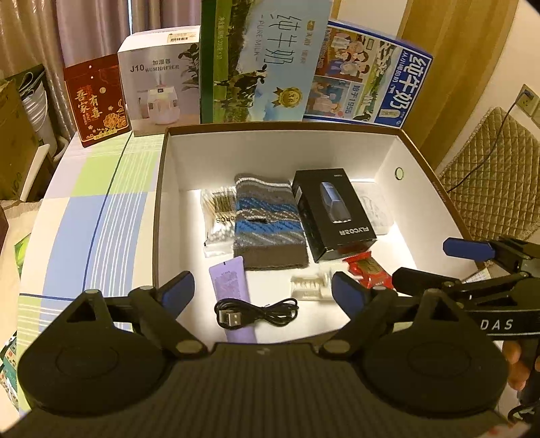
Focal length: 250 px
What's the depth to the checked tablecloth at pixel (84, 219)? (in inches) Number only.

12.2

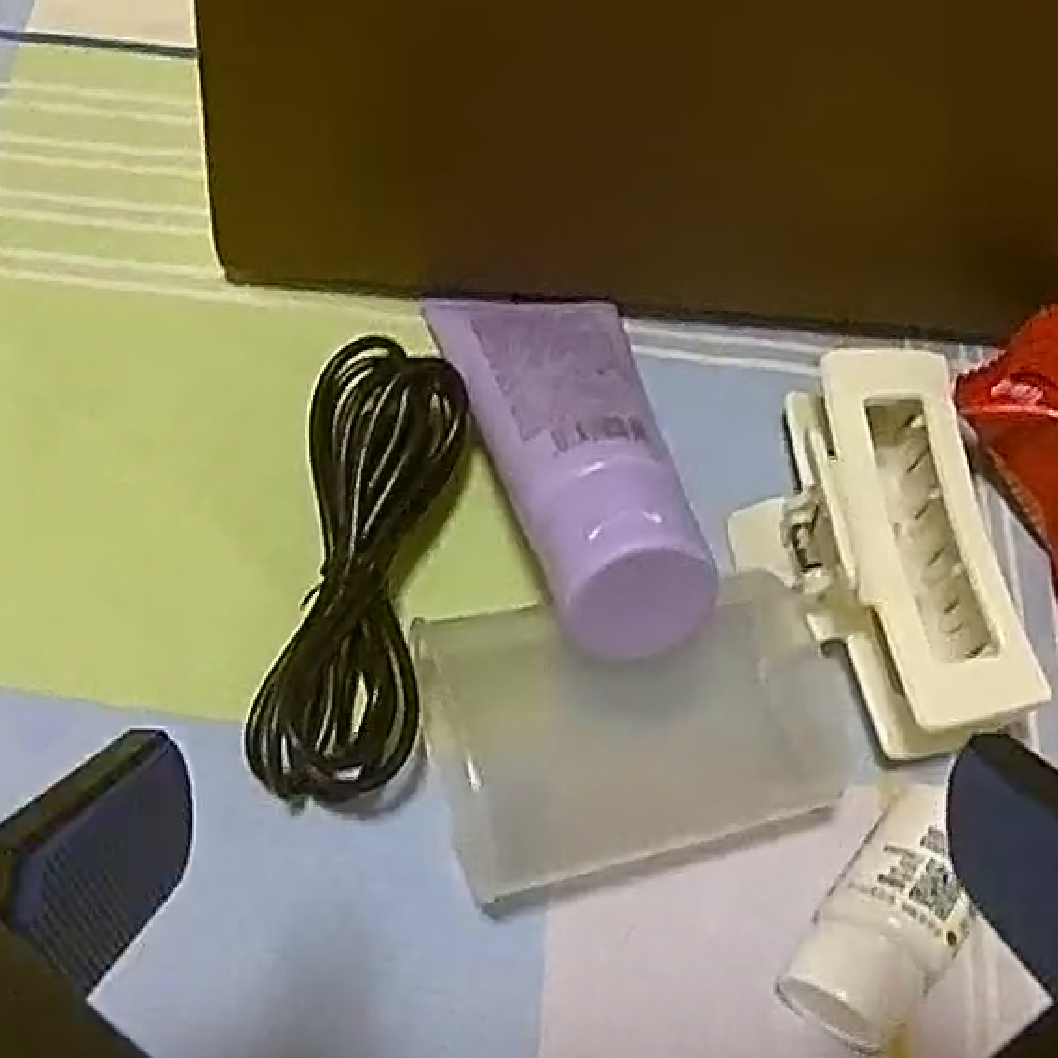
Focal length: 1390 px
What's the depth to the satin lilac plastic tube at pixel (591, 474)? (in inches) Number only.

9.7

